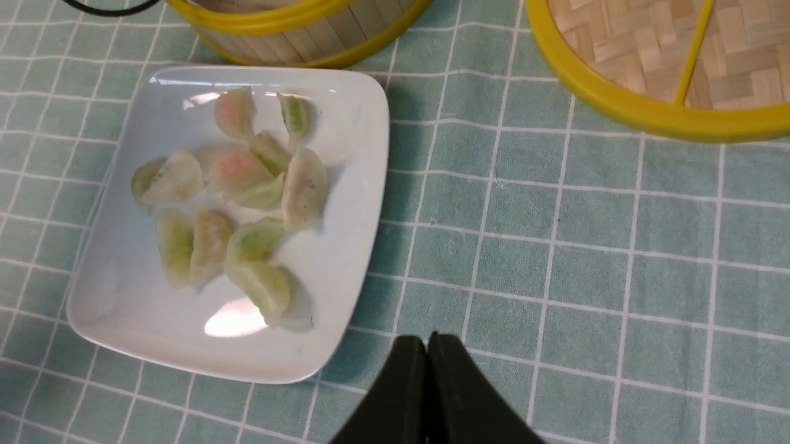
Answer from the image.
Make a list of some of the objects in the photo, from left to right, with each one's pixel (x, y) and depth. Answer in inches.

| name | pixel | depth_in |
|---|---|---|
| white square plate | [121, 299] | 17.7 |
| dumpling | [143, 177] | 18.2 |
| dumpling | [174, 230] | 17.0 |
| dumpling | [180, 178] | 17.9 |
| dumpling | [208, 155] | 18.1 |
| dumpling | [213, 232] | 16.9 |
| dumpling | [234, 110] | 18.1 |
| dumpling | [234, 171] | 16.5 |
| dumpling | [255, 241] | 16.5 |
| dumpling | [265, 194] | 16.7 |
| dumpling | [266, 286] | 15.6 |
| dumpling | [276, 159] | 17.2 |
| dumpling | [295, 112] | 17.5 |
| dumpling | [304, 198] | 16.3 |
| yellow bamboo steamer basket | [332, 34] | 16.5 |
| yellow bamboo steamer basket | [708, 71] | 13.8 |

